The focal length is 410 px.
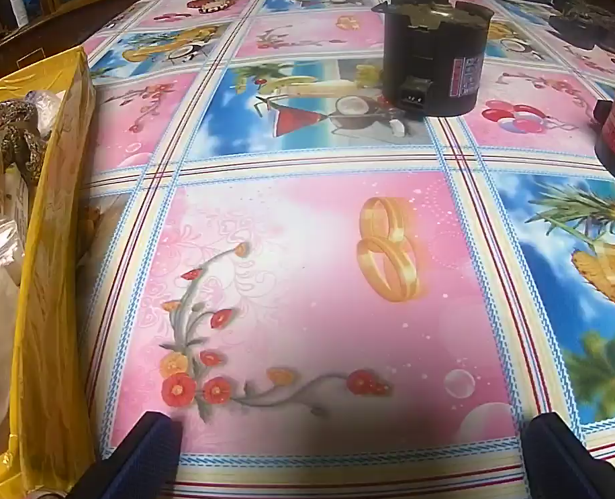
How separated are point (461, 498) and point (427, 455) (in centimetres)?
1.6

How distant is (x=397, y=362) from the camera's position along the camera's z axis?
0.403ft

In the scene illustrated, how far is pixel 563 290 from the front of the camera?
0.443 feet

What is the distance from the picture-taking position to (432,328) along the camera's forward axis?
13.0 centimetres

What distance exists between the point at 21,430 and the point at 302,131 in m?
0.189

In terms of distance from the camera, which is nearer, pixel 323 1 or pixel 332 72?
pixel 332 72

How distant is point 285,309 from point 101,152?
0.170m

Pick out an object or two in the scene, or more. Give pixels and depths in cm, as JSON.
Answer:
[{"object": "bright printed tablecloth", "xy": [300, 259], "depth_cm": 15.5}, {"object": "yellow cardboard box", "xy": [52, 273], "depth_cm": 12.0}]

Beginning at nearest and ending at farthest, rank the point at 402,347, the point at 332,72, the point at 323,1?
the point at 402,347, the point at 332,72, the point at 323,1

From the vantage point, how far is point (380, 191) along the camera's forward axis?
179 millimetres

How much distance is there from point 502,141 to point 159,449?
0.701 ft

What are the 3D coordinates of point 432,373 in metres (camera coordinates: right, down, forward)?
(0.038, 0.038, 0.119)

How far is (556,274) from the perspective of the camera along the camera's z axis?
0.140m

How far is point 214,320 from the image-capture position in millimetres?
140

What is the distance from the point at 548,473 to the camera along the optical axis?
80 mm

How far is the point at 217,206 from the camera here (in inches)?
7.12

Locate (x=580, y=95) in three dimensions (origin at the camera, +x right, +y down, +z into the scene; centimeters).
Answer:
(20.3, -12.6, 25.0)

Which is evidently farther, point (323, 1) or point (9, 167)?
point (323, 1)
